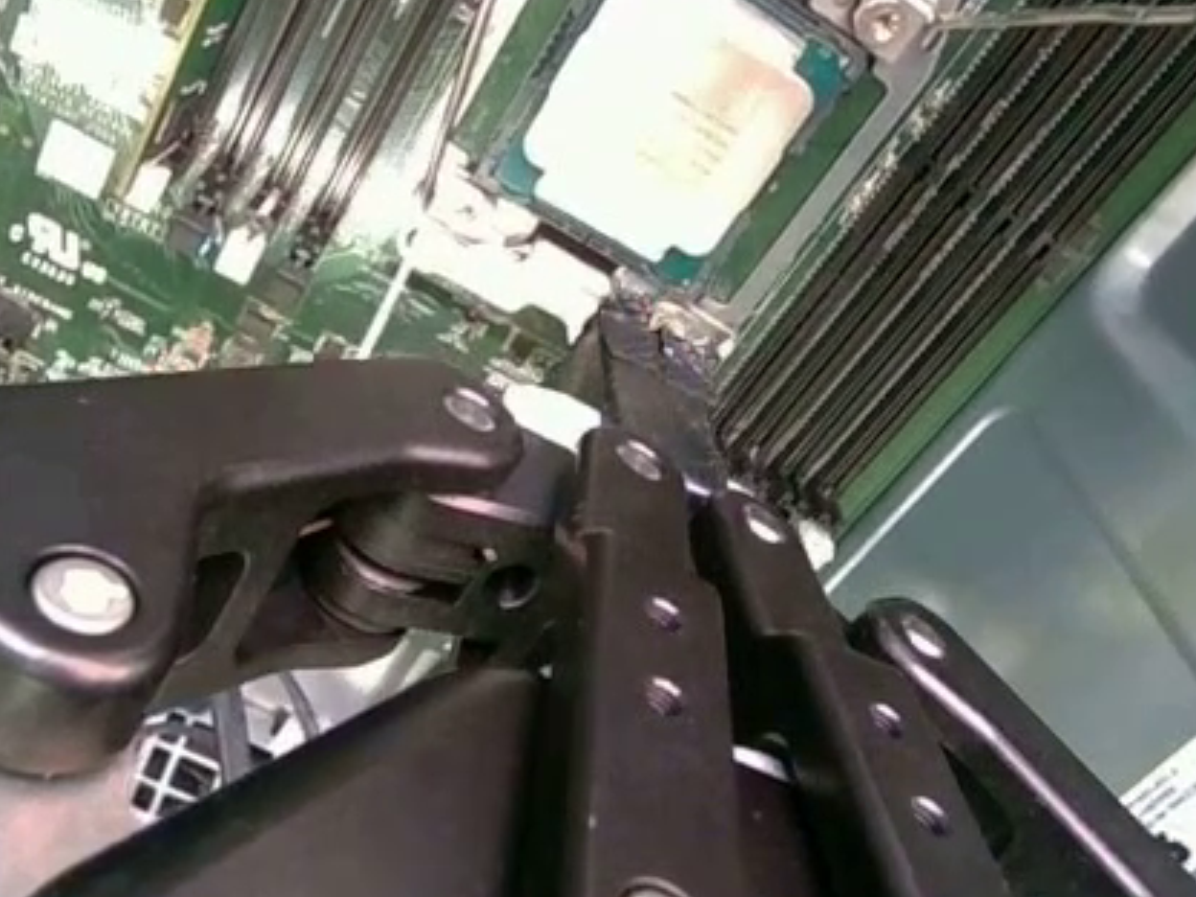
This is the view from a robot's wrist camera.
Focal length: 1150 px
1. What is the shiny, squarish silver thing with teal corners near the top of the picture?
It is a computer processor, or CPU, seated on the board.
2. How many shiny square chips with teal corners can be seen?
Just one.
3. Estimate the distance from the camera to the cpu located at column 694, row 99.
about 8.2 inches
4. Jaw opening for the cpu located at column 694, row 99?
about 1.7 inches
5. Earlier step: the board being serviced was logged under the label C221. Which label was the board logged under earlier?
C221
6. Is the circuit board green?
Yes, it is green.
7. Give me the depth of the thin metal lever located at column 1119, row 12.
about 6.2 inches
